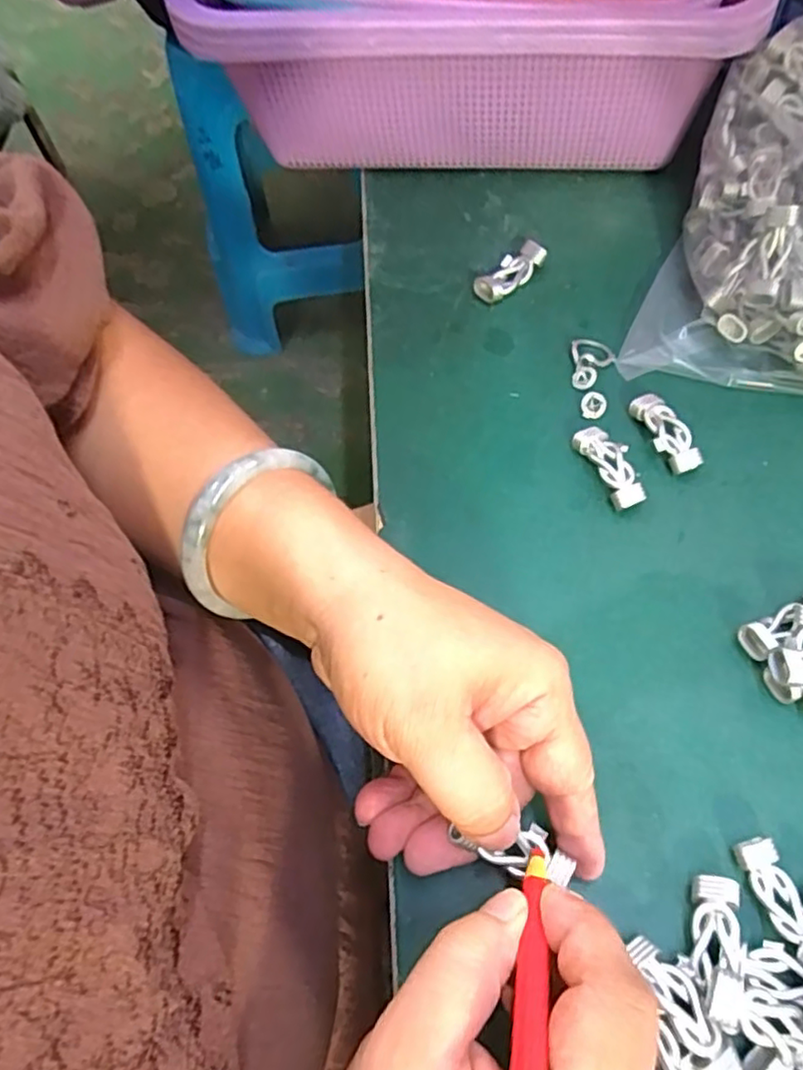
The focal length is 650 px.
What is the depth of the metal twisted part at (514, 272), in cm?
36.0
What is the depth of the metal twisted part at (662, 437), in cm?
31.2
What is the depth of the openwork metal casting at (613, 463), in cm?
30.4
